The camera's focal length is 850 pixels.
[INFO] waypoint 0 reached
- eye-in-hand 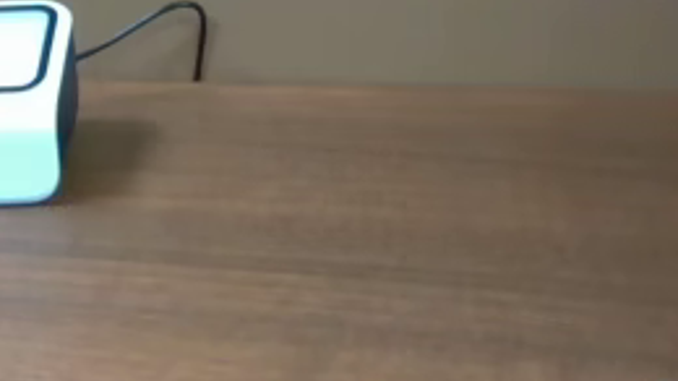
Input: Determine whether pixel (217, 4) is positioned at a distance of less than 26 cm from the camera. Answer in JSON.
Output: {"result": false}
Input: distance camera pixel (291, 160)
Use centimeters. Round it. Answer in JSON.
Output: {"result_cm": 53}
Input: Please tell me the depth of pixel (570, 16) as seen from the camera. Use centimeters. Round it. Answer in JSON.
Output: {"result_cm": 61}
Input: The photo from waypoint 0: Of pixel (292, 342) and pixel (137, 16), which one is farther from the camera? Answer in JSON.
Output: {"result": "pixel (137, 16)"}
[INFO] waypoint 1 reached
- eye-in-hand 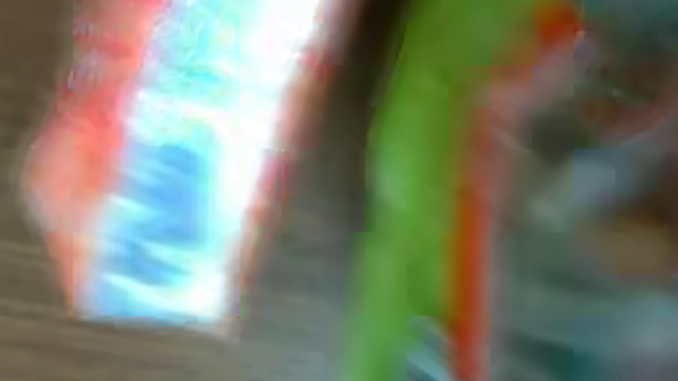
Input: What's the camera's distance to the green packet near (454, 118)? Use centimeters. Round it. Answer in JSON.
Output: {"result_cm": 17}
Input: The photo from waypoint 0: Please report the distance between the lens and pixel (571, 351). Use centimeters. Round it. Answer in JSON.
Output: {"result_cm": 39}
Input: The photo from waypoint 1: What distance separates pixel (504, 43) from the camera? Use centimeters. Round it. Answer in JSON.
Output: {"result_cm": 17}
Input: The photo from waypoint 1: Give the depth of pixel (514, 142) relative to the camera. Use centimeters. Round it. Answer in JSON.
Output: {"result_cm": 17}
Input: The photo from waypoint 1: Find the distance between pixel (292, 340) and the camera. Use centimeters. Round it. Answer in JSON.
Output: {"result_cm": 20}
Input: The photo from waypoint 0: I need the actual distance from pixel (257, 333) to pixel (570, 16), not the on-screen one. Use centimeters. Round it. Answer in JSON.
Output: {"result_cm": 35}
